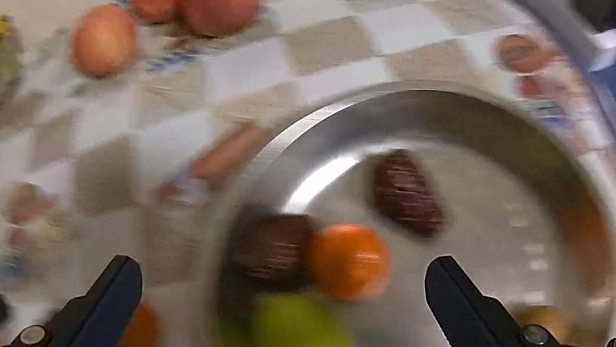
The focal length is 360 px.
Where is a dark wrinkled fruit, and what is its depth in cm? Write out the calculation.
Position in the image: (404, 196)
Edge pixels: (381, 213), (428, 184)
Apparent size = sqrt((428 - 381)^2 + (213 - 184)^2) = 55 px
True size: about 3.0 cm
Depth = focal length * true size / apparent size = 360 * 3.0 / 55 = 19.6 cm
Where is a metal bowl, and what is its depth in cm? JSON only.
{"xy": [527, 231], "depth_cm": 17.5}
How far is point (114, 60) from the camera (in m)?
0.307
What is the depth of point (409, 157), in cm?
18.8
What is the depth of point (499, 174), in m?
0.193
